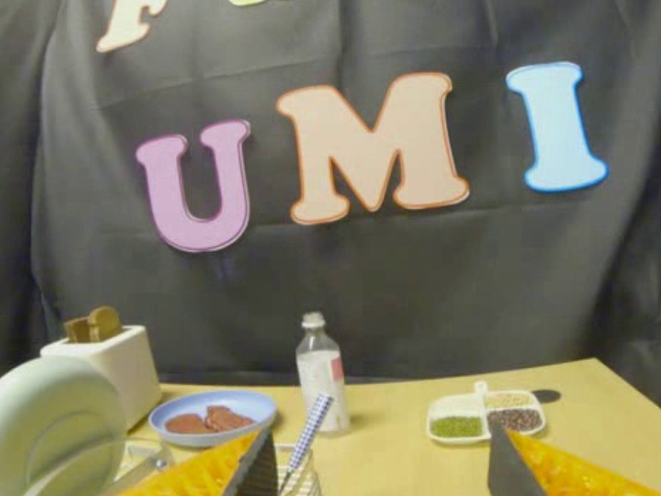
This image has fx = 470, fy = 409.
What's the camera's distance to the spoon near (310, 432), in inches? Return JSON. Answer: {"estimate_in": 15.1}
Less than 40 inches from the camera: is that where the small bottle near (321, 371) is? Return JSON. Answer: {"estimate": true}
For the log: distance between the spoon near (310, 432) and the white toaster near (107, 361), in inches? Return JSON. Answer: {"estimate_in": 16.6}
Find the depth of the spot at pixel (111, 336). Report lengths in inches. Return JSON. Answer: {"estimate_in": 29.4}
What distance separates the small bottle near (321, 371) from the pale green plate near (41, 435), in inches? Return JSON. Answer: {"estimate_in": 15.9}
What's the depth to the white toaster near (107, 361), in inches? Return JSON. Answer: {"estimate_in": 25.4}
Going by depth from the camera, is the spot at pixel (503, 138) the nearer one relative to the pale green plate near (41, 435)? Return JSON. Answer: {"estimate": false}
